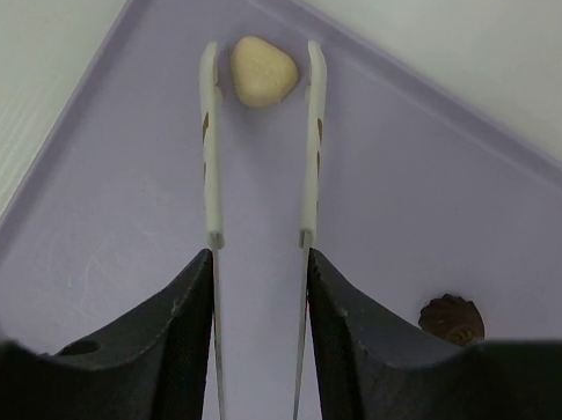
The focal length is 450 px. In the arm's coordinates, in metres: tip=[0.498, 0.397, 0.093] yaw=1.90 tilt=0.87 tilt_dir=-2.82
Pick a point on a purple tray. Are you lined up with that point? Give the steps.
Purple tray: pixel (438, 205)
Going straight down, the gripper lands at: (260, 240)
Error right in the picture ≈ 0.087 m
Error up in the picture ≈ 0.017 m
Picture right, in the arm's axes = (cos(yaw), sin(yaw)) = (cos(1.90), sin(1.90)) = (-0.323, 0.946)
Picture up, in the arm's axes = (-sin(yaw), cos(yaw)) = (-0.946, -0.323)
Move = error right · picture right + error up · picture up = 0.087 · (-0.323, 0.946) + 0.017 · (-0.946, -0.323) = (-0.044, 0.077) m
New position = tip + move = (0.498, 0.397) + (-0.044, 0.077) = (0.454, 0.474) m
Length of the move = √((-0.044)² + 0.077²) = 0.089 m
Lined up (within 0.02 m)? 0.089 ≥ 0.02, so no
